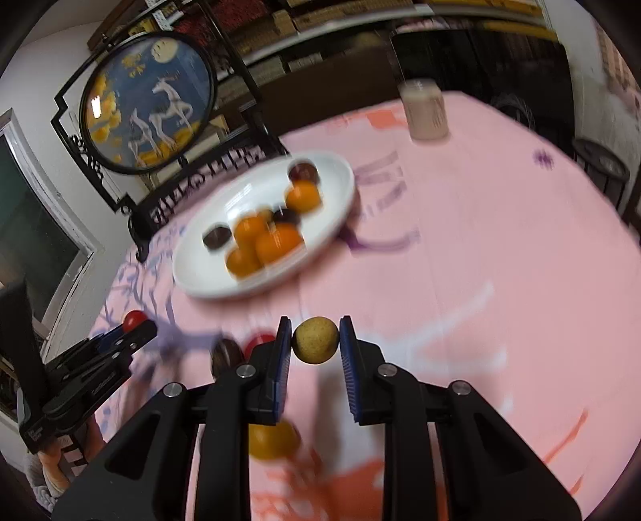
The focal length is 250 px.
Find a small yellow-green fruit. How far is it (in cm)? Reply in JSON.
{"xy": [315, 342], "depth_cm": 11.1}
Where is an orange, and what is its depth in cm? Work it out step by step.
Location: (301, 198)
Endpoints: (285, 202), (318, 191)
Size in pixels = sqrt((318 - 285)^2 + (202 - 191)^2) = 35 px
True size ≈ 3.9 cm
Distance = focal length * true size / size in pixels = 250 * 3.9 / 35 = 27.9 cm
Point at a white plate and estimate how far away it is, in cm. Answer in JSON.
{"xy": [201, 273], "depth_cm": 28.6}
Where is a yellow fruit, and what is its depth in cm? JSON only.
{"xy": [270, 442], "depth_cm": 11.8}
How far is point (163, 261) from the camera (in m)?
0.376
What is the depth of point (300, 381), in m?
0.166
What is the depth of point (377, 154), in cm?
33.6
